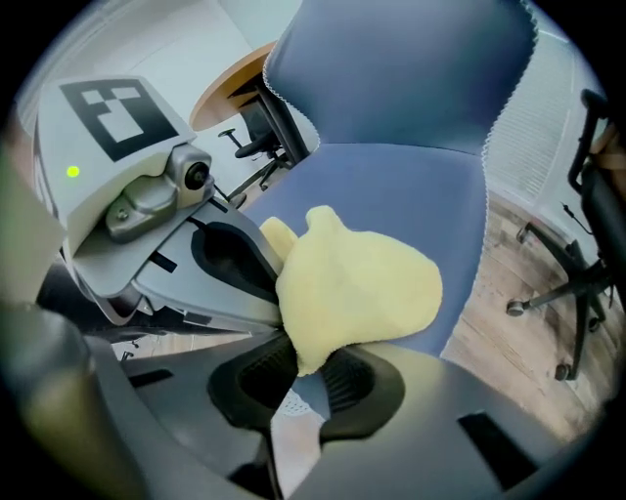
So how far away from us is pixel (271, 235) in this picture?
Approximately 13.9 centimetres.

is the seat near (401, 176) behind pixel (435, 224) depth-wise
Yep.

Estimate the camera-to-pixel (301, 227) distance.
Approximately 19.5 centimetres.

